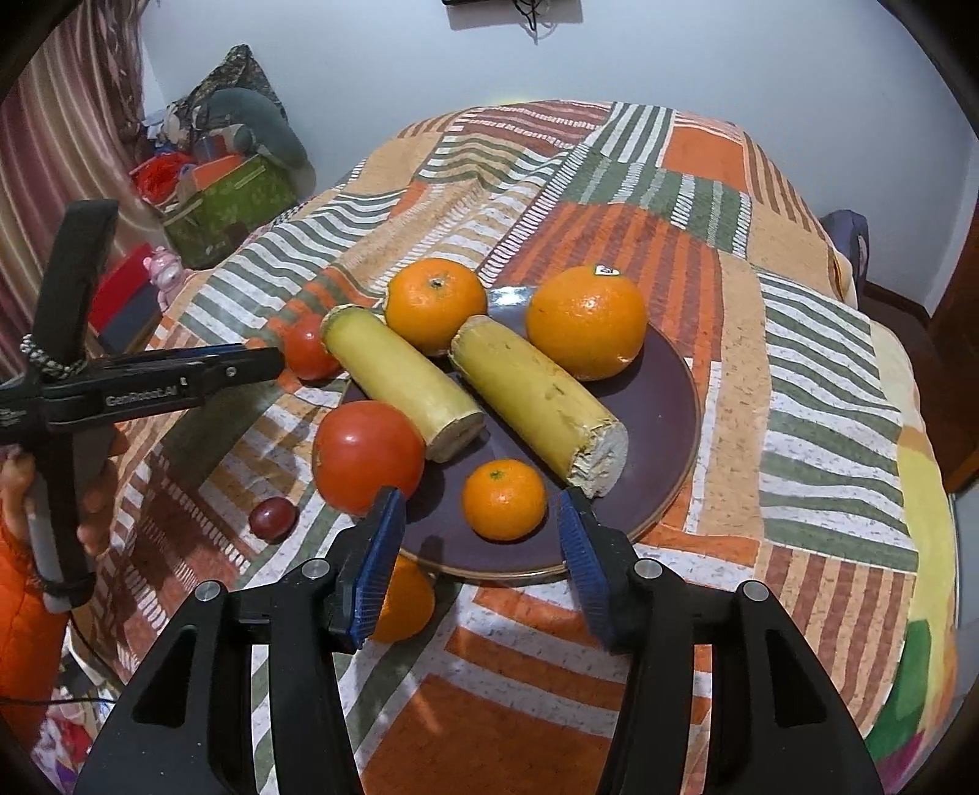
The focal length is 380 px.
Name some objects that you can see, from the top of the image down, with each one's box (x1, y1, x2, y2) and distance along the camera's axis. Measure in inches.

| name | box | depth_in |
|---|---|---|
| green fabric box | [163, 155, 297, 269] | 40.6 |
| large orange fruit | [385, 258, 488, 356] | 8.0 |
| large orange fruit | [526, 265, 647, 381] | 6.7 |
| dark purple plate | [403, 287, 701, 585] | 7.1 |
| yellow-green sugarcane piece | [321, 305, 485, 463] | 7.3 |
| red tomato | [283, 313, 340, 381] | 9.3 |
| yellow-green sugarcane piece | [449, 315, 628, 498] | 5.7 |
| red tomato | [312, 401, 425, 516] | 5.4 |
| small orange mandarin | [461, 459, 547, 541] | 5.5 |
| dark red grape | [248, 497, 298, 543] | 6.5 |
| large orange fruit | [371, 556, 435, 643] | 4.8 |

